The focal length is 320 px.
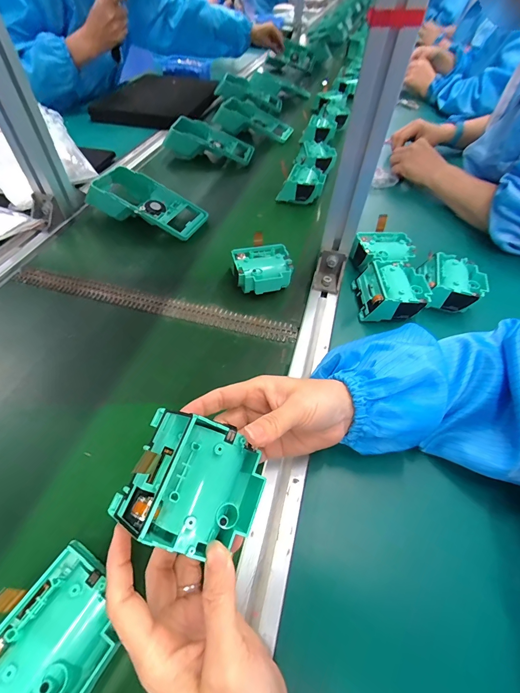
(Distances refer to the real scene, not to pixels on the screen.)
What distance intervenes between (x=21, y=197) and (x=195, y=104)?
2.199 feet

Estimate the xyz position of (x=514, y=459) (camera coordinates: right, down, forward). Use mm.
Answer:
(204, 91, 257)

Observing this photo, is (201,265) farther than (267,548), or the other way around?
(201,265)

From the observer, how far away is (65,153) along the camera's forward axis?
56.5 cm

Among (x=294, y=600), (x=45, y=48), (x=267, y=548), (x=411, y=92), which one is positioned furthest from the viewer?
(x=411, y=92)

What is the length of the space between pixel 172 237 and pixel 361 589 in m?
0.57

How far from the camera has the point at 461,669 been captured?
0.36 m

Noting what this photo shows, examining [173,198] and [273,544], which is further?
[173,198]

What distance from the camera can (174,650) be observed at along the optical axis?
0.16 meters

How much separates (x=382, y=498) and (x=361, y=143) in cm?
44.1

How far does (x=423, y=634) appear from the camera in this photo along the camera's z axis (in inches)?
15.17

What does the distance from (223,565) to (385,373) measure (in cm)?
17.9

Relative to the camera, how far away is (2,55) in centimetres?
38.0

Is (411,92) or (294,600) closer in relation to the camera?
(294,600)

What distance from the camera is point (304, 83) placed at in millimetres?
1306

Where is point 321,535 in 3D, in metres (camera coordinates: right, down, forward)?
(0.085, 0.262, 0.443)

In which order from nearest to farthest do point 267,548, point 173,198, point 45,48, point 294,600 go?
point 267,548
point 294,600
point 173,198
point 45,48

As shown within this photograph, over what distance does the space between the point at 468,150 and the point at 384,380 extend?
54.5 cm

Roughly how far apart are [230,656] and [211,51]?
158.0 cm

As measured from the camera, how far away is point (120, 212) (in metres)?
0.51

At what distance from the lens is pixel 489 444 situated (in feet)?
0.91

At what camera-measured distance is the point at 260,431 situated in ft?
0.69

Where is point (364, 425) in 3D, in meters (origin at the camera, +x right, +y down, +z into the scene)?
(0.085, 0.064, 0.261)
